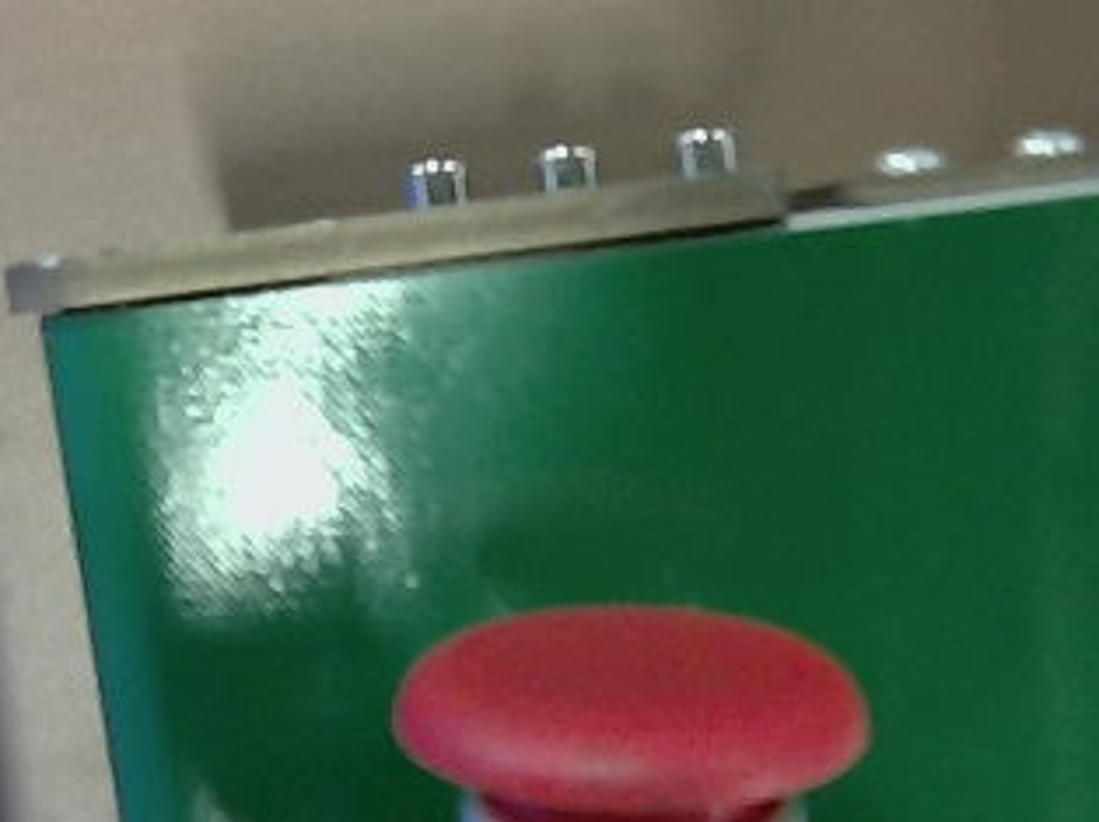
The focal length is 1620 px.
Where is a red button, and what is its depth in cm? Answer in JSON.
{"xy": [649, 725], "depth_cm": 12.5}
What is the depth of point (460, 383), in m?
0.168
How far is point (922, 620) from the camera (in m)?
0.173
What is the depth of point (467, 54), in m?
0.230
